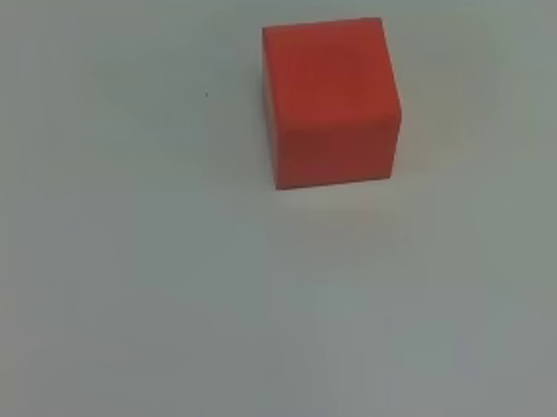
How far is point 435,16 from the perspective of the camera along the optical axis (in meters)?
0.43

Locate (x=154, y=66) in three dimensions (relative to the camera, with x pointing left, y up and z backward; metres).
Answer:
(0.045, 0.051, -0.424)

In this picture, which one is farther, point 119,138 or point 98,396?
point 119,138

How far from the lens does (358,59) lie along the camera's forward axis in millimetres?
365

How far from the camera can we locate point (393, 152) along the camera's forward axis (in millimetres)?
380

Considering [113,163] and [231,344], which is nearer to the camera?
[231,344]

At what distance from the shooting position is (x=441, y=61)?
0.42 m

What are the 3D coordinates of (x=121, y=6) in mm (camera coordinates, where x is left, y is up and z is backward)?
(59, 75, -438)

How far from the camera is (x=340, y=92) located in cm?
36.1

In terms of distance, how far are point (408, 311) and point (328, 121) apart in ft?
0.22

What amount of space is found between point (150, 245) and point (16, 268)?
0.04 m

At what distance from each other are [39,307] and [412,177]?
129 mm

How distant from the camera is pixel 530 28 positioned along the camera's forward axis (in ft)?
1.41

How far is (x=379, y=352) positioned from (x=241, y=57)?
12.3cm

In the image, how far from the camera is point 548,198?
0.40 m

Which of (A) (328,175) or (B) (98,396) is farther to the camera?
(A) (328,175)

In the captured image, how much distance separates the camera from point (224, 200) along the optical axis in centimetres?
39.7

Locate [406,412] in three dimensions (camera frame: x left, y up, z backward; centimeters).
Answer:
(-3.9, -6.1, -36.0)

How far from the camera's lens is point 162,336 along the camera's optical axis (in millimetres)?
374

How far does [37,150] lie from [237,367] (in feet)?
0.35
